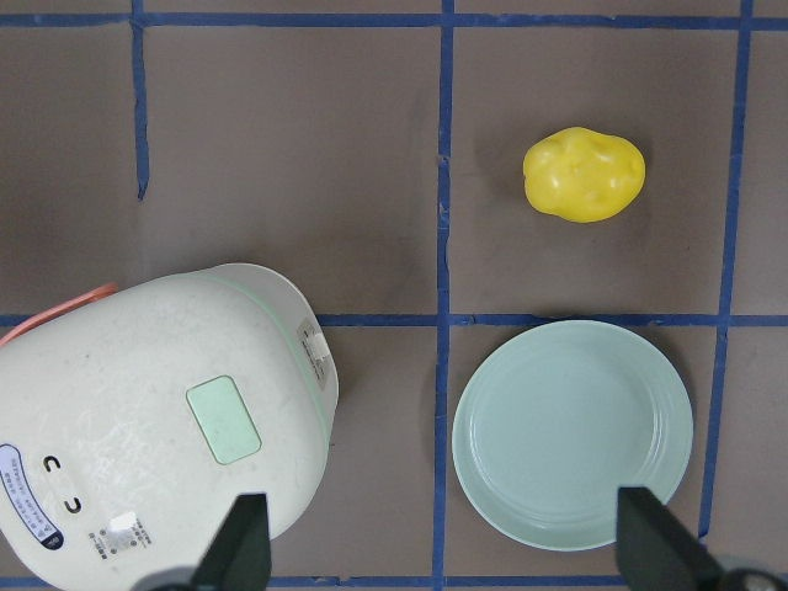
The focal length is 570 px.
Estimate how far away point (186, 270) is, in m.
0.48
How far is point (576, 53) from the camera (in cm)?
45.8
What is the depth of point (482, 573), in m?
0.52
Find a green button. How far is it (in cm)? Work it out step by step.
Position in the image: (217, 405)
Edges: (206, 382), (241, 457)
Apparent size = √((241 - 206)² + (457 - 382)²) = 83 px
Real size ≈ 4.4 cm
Depth = focal length · real size / apparent size = 570 · 4.4 / 83 = 30.2 cm
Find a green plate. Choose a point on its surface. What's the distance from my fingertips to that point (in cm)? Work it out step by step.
Where the fingertips would meet: at (439, 505), depth ≈ 16.0 cm
Green plate: at (575, 413), depth ≈ 49.3 cm
Ahead = object depth - fingertip depth = 49.3 - 16.0 = 33.3 cm
Right of the fingertips ≈ 14.0 cm
Down from the fingertips ≈ 4.5 cm
Straight-line distance = √(ahead² + right² + down²) = √(33.3² + 14.0² + 4.5²) = 36.4 cm
